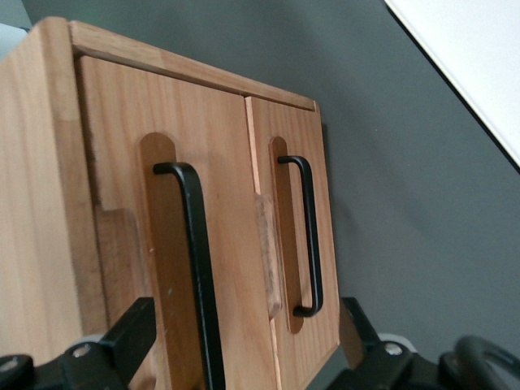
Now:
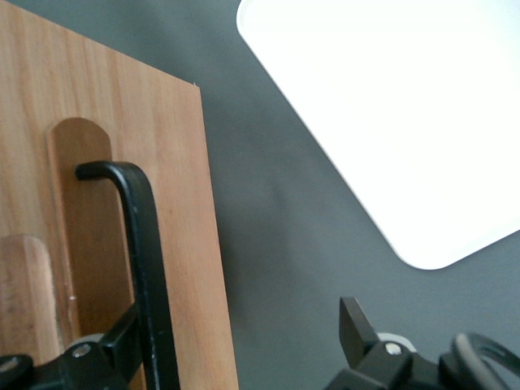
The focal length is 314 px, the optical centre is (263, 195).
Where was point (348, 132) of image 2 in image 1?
out of view
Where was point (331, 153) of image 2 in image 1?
[496, 124]
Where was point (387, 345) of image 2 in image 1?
on the gripper
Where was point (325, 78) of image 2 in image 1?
[495, 38]
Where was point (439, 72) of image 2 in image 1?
out of view
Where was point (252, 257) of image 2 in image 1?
[387, 235]
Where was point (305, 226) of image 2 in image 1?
[456, 205]
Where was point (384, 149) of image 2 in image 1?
out of view
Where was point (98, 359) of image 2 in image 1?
on the gripper
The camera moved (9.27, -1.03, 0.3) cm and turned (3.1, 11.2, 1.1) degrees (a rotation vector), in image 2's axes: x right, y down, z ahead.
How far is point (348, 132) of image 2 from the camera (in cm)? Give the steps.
Match in image 1: out of view, so can't triangulate
Estimated depth ≈ 34.6 cm
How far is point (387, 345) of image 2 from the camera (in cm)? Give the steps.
Match in image 1: it moves with the camera, so can't triangulate
Estimated depth ≈ 9.7 cm
